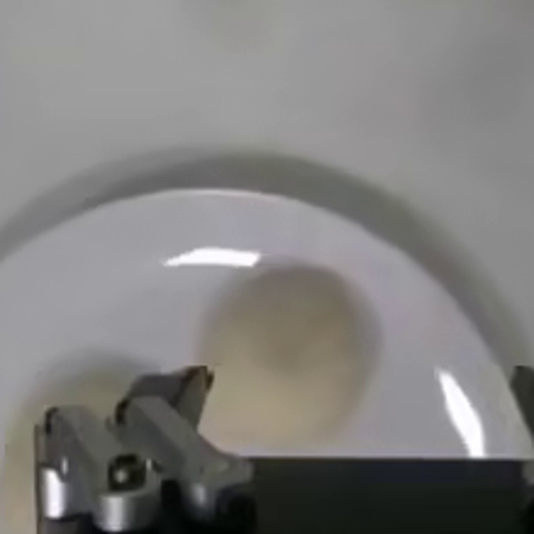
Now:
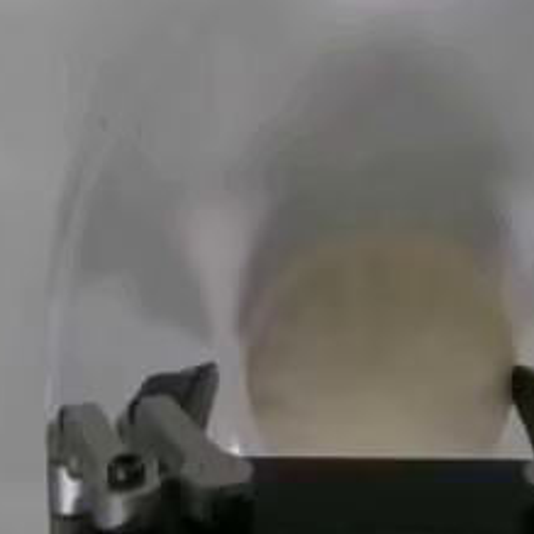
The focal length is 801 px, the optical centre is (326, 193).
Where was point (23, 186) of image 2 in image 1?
out of view
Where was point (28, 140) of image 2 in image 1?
out of view
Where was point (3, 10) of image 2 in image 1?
out of view
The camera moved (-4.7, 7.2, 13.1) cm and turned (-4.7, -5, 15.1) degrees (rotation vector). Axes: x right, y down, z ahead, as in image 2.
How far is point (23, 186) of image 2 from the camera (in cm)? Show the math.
In image 1: out of view, so can't triangulate
Estimated depth ≈ 25.3 cm
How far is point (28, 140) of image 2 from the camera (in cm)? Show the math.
In image 1: out of view, so can't triangulate
Estimated depth ≈ 25.3 cm
